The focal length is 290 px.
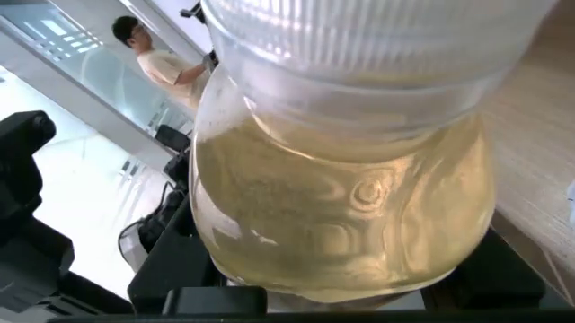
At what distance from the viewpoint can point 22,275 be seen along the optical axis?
0.281m

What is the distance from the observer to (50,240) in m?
0.297

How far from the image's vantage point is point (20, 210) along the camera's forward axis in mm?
261

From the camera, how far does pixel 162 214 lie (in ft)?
2.392

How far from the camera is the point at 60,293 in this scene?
0.309 meters

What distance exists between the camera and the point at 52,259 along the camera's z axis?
294mm

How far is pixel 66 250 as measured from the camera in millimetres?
308
